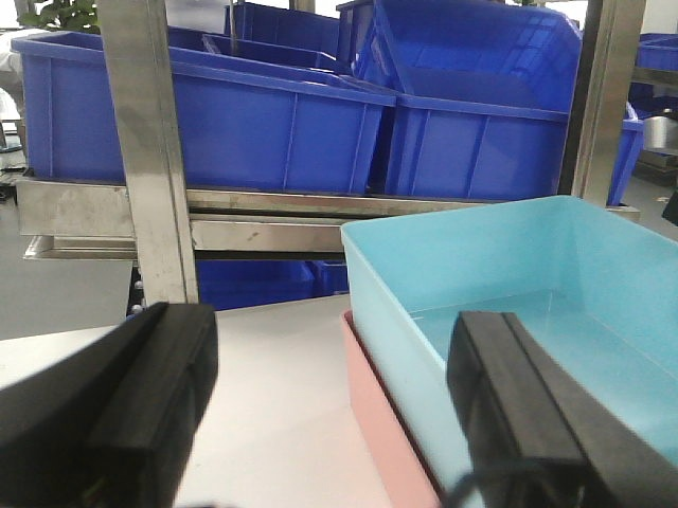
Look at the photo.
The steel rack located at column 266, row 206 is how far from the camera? roughly 27.9 in
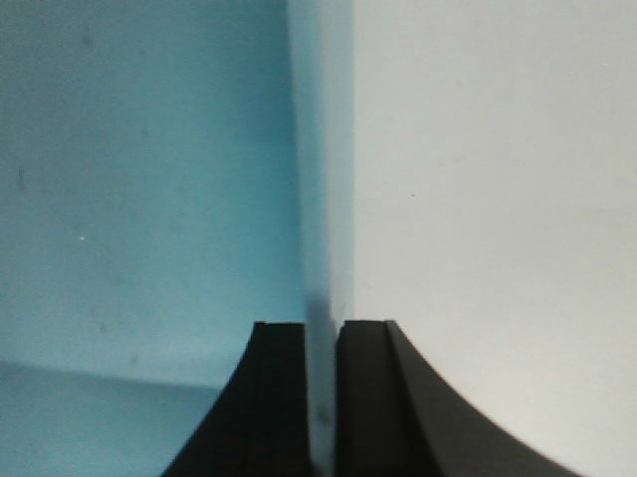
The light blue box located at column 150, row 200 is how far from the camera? roughly 7.8 in
